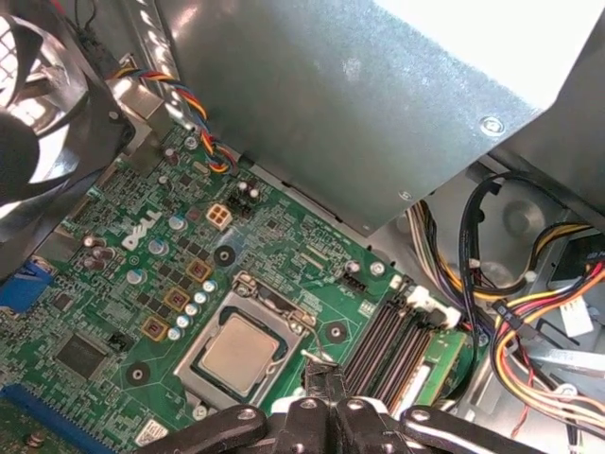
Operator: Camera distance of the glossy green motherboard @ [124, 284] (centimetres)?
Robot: 20.4
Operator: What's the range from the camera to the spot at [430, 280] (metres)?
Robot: 0.229
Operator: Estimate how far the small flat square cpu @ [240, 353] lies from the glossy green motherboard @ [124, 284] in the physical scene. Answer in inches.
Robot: 2.9
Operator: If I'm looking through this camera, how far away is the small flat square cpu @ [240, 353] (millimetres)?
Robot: 197
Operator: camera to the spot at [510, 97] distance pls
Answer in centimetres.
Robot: 8.9
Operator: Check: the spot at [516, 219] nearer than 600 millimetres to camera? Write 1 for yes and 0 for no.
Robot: 1
